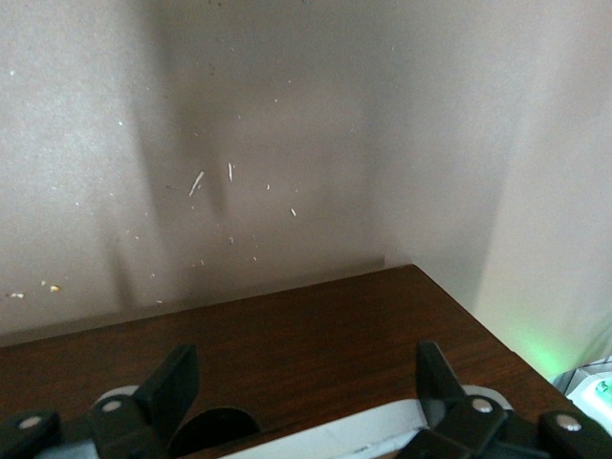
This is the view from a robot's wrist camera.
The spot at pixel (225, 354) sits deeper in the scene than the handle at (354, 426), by 2.6 inches.
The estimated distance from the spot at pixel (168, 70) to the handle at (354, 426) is 7.4 inches.
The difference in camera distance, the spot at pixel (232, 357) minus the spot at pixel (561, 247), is -6.2 inches.
